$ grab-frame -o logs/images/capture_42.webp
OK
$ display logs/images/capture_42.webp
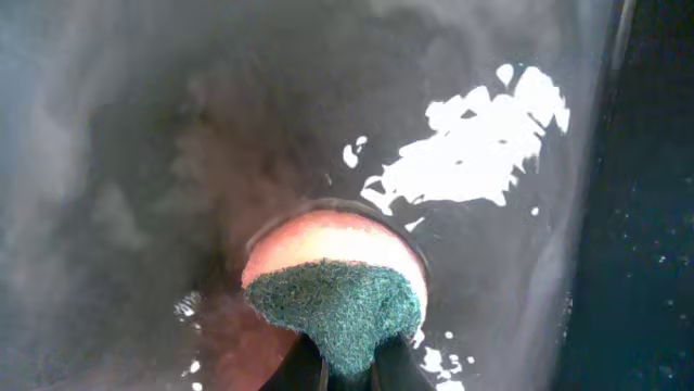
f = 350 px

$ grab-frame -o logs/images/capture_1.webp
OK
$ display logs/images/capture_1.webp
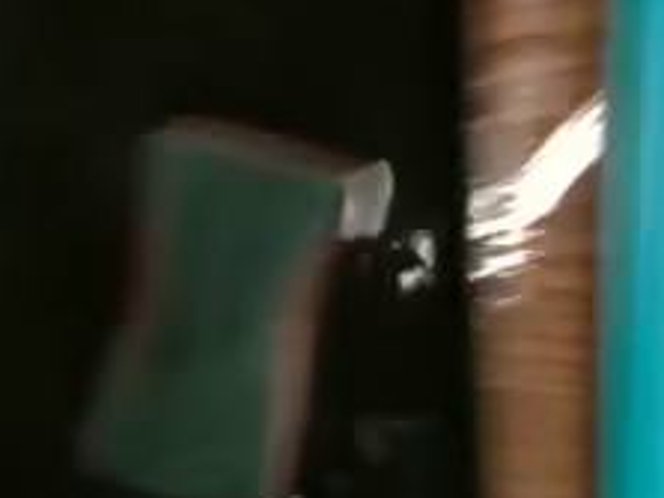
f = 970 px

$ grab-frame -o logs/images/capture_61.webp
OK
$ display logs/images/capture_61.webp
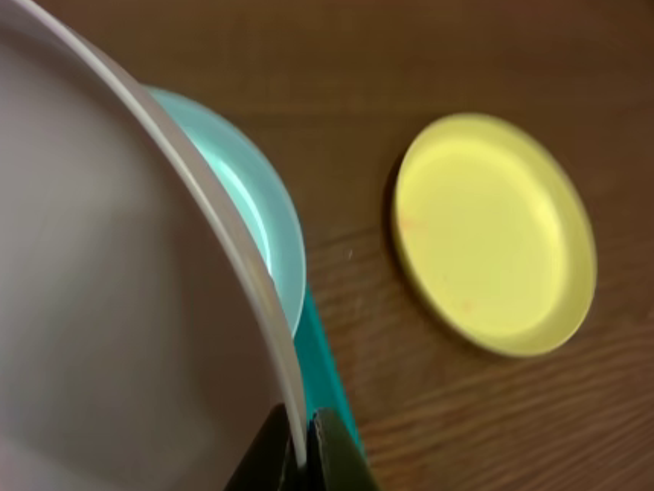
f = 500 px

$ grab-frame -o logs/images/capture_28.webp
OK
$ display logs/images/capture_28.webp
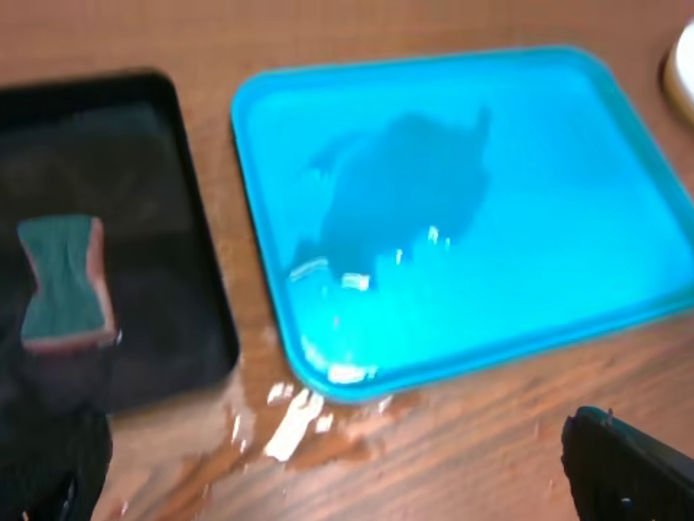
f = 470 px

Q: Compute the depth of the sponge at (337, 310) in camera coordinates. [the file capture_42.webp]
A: 2.7 inches
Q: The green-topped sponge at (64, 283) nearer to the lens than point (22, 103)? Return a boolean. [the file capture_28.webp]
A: true
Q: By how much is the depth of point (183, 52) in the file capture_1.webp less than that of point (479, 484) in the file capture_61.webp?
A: 1.8 inches
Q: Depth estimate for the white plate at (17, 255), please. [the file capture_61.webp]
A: 4.8 inches
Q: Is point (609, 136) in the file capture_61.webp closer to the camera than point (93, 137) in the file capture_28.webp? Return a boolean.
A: false
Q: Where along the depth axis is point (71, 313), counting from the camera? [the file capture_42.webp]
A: 3.6 inches
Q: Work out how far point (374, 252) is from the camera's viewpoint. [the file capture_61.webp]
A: 13.0 inches
